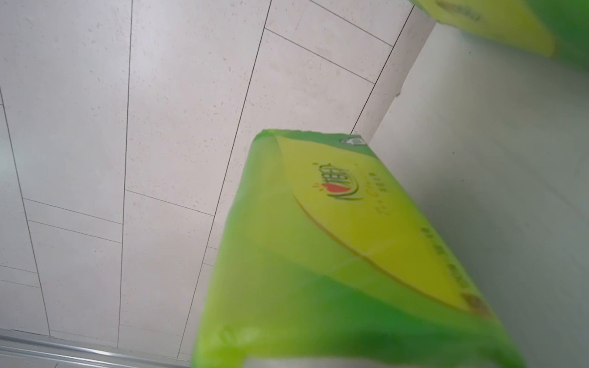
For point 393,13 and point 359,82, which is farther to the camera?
point 359,82

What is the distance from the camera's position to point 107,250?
1.521 feet

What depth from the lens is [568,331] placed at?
6.8cm

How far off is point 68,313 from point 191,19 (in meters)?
0.546

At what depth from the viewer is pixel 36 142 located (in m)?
0.374

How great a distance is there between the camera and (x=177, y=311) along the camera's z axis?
21.24 inches

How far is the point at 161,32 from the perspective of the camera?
1.034 ft

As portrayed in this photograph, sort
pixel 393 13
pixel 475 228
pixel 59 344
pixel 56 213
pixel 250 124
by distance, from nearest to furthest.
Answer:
pixel 475 228
pixel 393 13
pixel 250 124
pixel 56 213
pixel 59 344

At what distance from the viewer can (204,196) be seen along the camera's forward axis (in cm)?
41.1

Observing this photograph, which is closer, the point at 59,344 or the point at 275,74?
the point at 275,74

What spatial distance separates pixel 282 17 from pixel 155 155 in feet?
0.709

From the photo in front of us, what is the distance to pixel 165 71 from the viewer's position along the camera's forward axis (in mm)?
334

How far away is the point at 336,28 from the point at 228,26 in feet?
0.357

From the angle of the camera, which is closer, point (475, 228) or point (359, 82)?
point (475, 228)

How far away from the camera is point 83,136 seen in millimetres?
370

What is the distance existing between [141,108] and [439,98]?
321 millimetres

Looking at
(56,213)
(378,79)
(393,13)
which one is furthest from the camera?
(56,213)

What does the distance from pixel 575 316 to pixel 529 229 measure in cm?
2.7

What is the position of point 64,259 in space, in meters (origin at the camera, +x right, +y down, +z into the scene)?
(-0.364, 0.115, 0.473)

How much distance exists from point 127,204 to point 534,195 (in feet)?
1.492

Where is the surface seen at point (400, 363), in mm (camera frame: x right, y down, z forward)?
(20, 32, 50)

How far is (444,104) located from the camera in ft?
0.513

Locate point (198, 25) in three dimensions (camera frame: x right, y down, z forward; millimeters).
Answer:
(-94, -145, 312)
